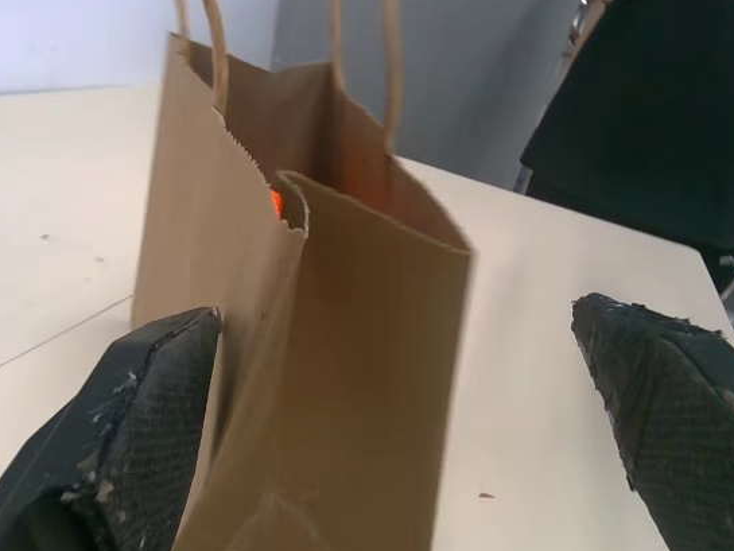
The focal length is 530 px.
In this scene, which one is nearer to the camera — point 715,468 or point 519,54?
point 715,468

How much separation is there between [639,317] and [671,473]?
25 millimetres

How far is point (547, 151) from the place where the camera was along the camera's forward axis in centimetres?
81.7

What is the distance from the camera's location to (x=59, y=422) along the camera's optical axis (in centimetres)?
6.2

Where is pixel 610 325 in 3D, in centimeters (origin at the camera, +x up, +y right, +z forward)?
(-0.8, 4.1, 9.0)

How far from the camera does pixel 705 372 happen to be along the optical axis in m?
0.068

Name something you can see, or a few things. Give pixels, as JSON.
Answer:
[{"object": "bag", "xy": [323, 360]}]

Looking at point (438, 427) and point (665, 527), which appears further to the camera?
point (438, 427)

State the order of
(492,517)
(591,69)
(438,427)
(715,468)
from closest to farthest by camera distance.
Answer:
1. (715,468)
2. (438,427)
3. (492,517)
4. (591,69)

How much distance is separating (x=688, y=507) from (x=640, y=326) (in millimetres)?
26

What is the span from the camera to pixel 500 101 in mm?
904

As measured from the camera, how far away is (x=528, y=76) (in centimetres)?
88.8

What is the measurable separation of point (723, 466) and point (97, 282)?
0.338m

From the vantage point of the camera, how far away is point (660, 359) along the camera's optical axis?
2.97 inches

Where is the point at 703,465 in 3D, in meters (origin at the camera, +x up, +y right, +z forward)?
(-0.024, 0.043, 0.068)

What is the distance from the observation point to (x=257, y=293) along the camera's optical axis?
0.094 meters

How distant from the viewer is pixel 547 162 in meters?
0.819

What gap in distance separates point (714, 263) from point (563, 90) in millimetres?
352
